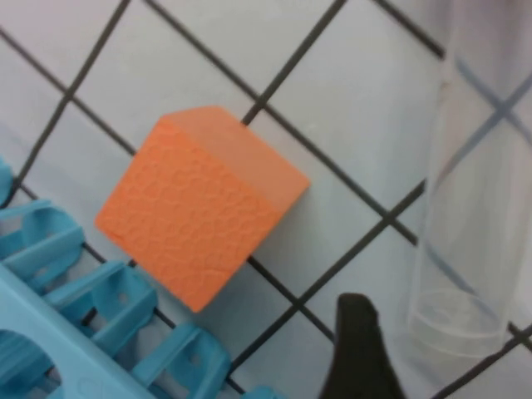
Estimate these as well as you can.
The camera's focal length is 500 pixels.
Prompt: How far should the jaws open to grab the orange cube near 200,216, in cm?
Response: 3.7 cm wide.

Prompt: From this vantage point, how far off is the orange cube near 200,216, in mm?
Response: It's 124 mm away.

